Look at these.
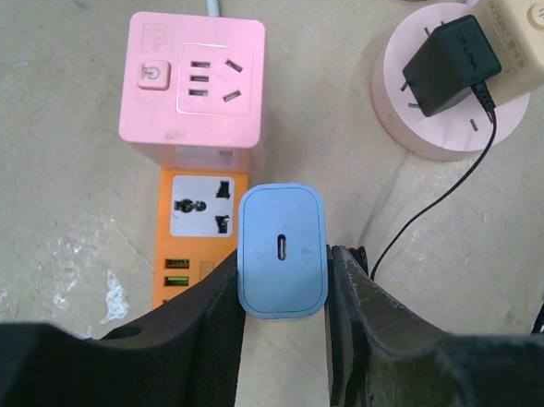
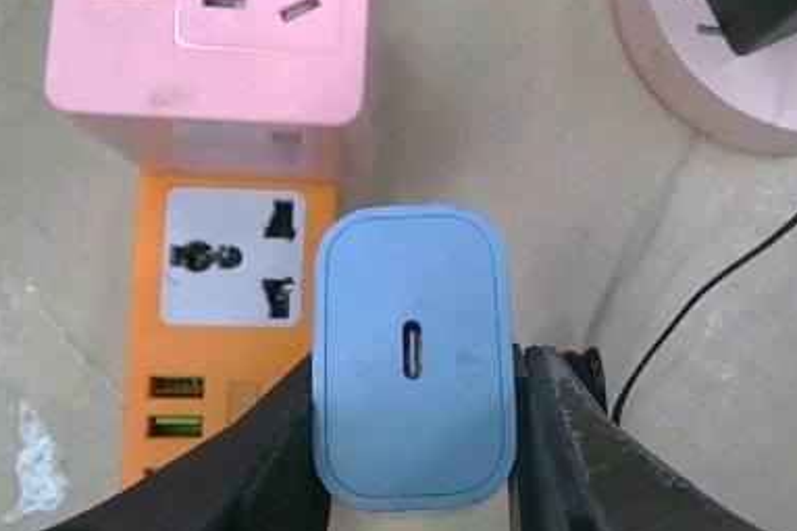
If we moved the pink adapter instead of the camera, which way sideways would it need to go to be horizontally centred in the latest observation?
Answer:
right
